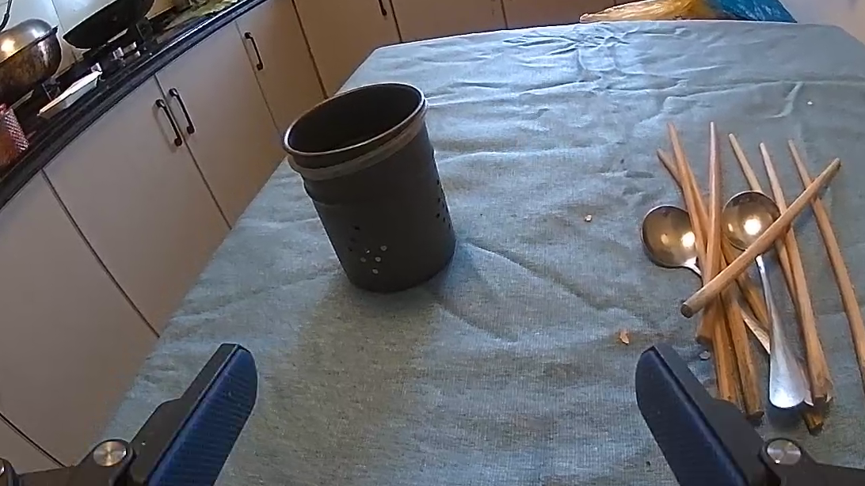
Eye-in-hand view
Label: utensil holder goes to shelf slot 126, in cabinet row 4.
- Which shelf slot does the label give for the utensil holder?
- The label gives shelf slot 126.
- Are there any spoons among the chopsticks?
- Yes, there are.
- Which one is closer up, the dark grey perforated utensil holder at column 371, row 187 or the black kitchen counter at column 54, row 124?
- Should be the dark grey perforated utensil holder.
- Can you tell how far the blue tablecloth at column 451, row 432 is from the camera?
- Maybe 20.7cm.
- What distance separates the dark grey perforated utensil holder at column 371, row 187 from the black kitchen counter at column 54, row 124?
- approx 89.1cm
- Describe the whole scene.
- A table in a kitchen is covered with a wrinkled blue-grey cloth. A dark container stands on it, with a loose pile of wooden chopsticks and metal spoons to the right. Pale cabinets with a black counter run along the left, and two gripper fingers show at the bottom.
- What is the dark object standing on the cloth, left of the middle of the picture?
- It is a dark grey round container with small holes in its side.
